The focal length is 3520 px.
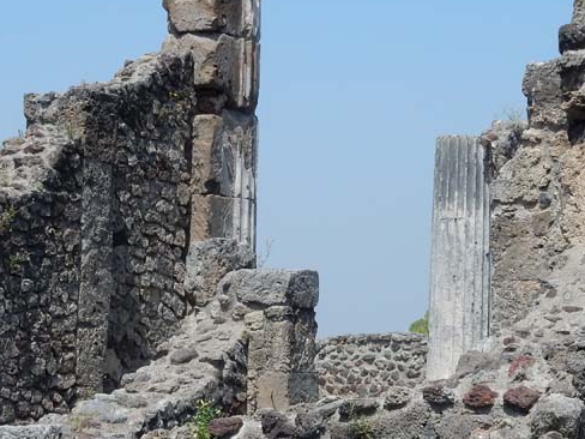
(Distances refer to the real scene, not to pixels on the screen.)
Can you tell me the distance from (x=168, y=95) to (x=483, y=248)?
922 cm

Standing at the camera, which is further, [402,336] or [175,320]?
[402,336]

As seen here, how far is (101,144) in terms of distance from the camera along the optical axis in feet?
81.5

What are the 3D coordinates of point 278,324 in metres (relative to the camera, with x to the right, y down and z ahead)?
(-0.08, 0.65, 21.66)

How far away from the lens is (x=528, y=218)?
20103 mm

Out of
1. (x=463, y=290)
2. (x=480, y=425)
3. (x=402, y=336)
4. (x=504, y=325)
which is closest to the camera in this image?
(x=480, y=425)

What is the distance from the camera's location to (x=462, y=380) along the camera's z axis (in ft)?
43.5

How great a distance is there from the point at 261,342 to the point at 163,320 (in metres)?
5.42

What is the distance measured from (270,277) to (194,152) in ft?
21.2

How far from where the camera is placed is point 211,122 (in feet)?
92.2

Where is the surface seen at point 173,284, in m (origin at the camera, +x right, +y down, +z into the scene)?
(-0.93, 0.51, 27.38)

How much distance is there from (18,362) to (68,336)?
1204 mm

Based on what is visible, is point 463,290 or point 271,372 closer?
point 271,372

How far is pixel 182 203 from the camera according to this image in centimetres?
2780

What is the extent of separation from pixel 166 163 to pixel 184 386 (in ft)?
27.5

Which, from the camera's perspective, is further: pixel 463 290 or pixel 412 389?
pixel 463 290

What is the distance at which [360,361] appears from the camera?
4600cm

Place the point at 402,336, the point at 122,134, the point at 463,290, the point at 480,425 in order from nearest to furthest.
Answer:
the point at 480,425
the point at 122,134
the point at 463,290
the point at 402,336

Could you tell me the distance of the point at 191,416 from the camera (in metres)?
17.8

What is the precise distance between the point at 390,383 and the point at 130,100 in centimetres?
1970

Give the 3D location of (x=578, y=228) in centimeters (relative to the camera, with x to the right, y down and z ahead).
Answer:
(161, 5, 1977)

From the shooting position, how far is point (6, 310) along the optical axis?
22741 mm

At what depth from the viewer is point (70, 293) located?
2414cm
